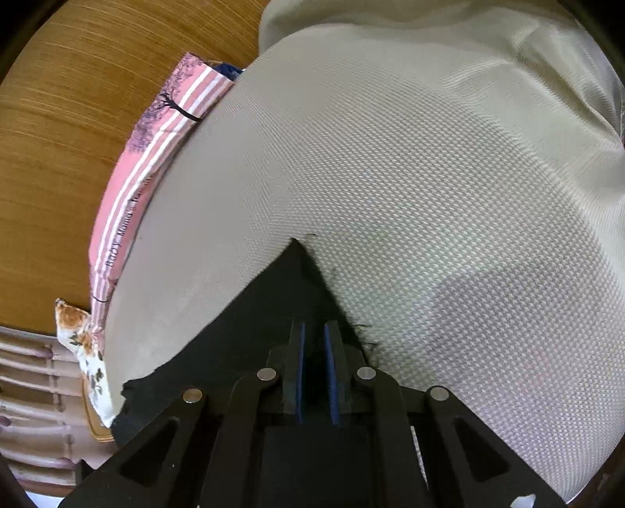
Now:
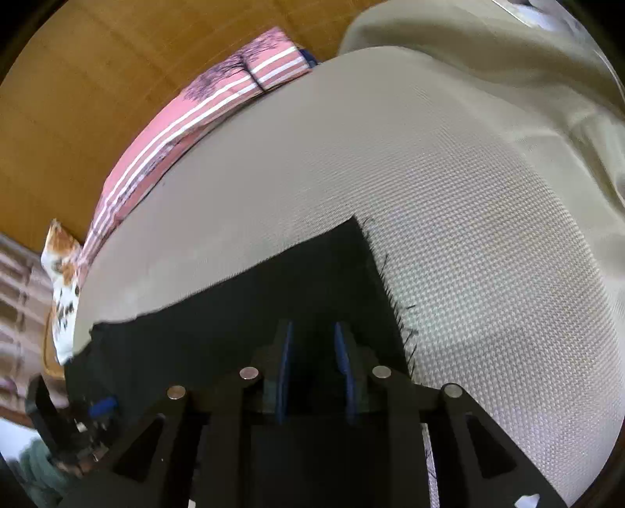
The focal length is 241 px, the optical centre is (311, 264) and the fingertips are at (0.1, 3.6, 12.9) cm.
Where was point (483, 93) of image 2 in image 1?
[414, 45]
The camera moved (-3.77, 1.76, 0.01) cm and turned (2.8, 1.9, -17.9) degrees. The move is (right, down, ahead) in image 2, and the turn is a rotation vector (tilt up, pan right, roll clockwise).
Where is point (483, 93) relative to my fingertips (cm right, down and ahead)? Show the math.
Same point in image 1: (414, 45)
Lens distortion: too large to triangulate
Depth by eye ≈ 14.7 cm
Right of the camera ≈ 17.2 cm
Down from the camera ≈ -17.2 cm
From the fingertips = (right, down, depth) − fingertips = (17.2, -17.2, 14.7) − (0.1, 3.6, 12.9) = (17.1, -20.8, 1.8) cm
Would closing now pinch that exact spot? no
